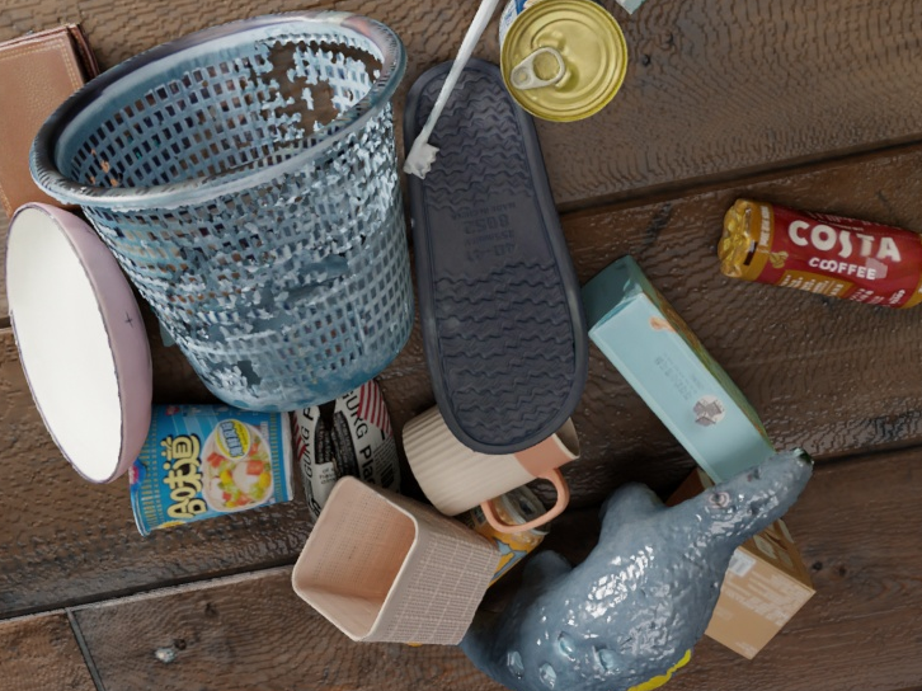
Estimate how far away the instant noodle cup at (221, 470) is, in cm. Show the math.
Endpoints: (129, 472), (293, 472)
Real span ≈ 12.0 cm
Span in pixels = 293 - 129 = 164 px
Focal length ≈ 1170 px
Depth = focal length * real span / span in pixels = 1170 * 12.0 / 164 = 85.6 cm
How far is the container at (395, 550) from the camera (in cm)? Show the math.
Endpoints: (310, 533), (474, 615)
Real span ≈ 13.1 cm
Span in pixels = sqrt((474 - 310)^2 + (615 - 533)^2) = 183 px
Depth = focal length * real span / span in pixels = 1170 * 13.1 / 183 = 83.8 cm
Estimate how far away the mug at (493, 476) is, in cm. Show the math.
Endpoints: (415, 480), (572, 421)
Real span ≈ 12.2 cm
Span in pixels = sqrt((572 - 415)^2 + (480 - 421)^2) = 168 px
Depth = focal length * real span / span in pixels = 1170 * 12.2 / 168 = 85.0 cm
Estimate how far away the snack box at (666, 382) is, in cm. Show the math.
Endpoints: (594, 276), (749, 469)
Real span ≈ 17.9 cm
Span in pixels = sqrt((749 - 594)^2 + (469 - 276)^2) = 248 px
Depth = focal length * real span / span in pixels = 1170 * 17.9 / 248 = 84.4 cm
